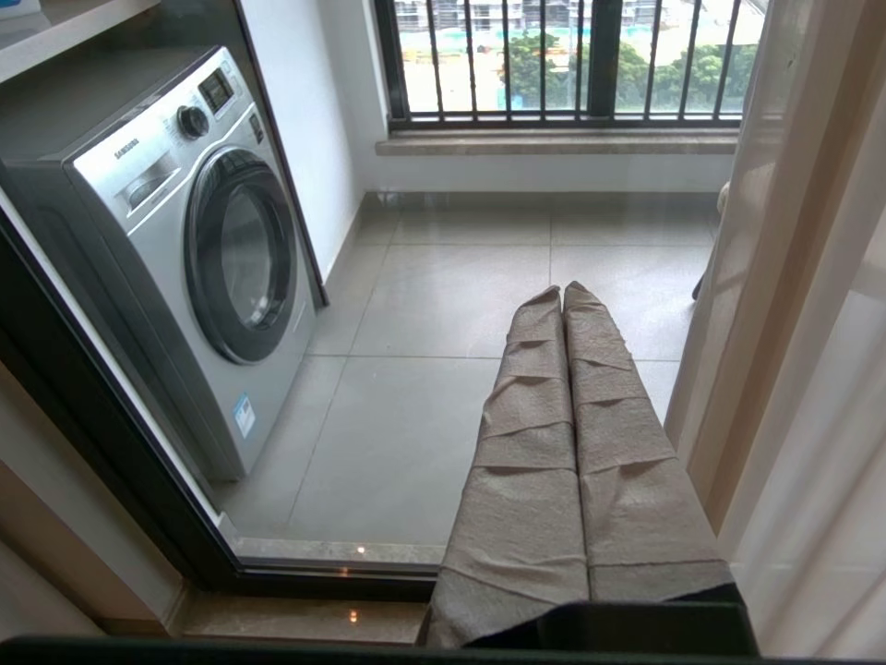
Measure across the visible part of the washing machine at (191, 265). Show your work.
True size ≈ 83.4 cm
Endpoints: (88, 55), (271, 427)
Size in pixels = √((271 − 88)² + (427 − 55)²) = 415 px
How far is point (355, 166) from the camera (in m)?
2.038
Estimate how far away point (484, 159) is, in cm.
199.0
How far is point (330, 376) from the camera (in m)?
1.584
